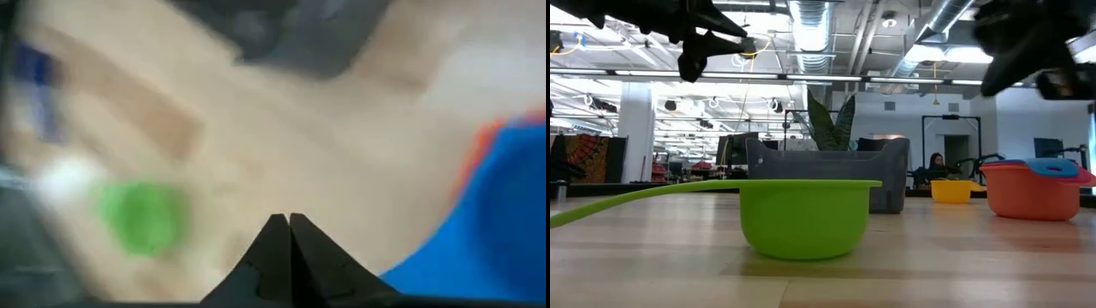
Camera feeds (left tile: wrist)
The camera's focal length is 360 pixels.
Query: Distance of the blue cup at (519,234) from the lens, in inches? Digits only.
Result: 7.0
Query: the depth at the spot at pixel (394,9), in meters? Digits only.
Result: 0.218
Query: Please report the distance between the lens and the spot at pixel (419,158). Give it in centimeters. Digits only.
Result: 20.6
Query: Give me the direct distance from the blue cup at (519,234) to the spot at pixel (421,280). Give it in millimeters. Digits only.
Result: 53
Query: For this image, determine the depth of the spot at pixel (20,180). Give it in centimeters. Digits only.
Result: 50.3
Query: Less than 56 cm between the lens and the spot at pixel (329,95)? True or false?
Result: True.
